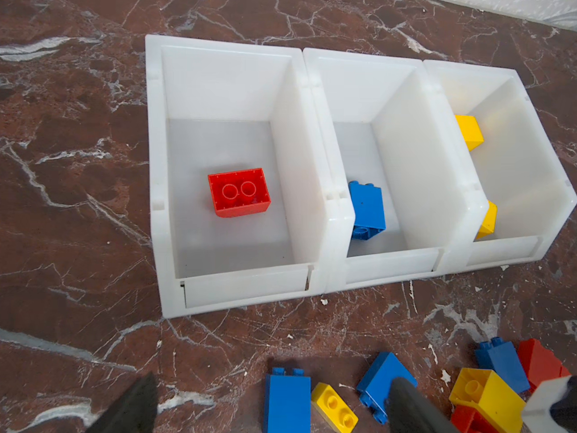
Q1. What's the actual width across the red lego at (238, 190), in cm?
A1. 4.7

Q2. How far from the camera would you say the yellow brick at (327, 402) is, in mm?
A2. 216

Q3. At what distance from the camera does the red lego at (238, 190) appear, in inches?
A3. 10.0

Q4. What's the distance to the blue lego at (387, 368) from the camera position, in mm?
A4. 242

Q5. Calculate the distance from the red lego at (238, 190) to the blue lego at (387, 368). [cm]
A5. 18.3

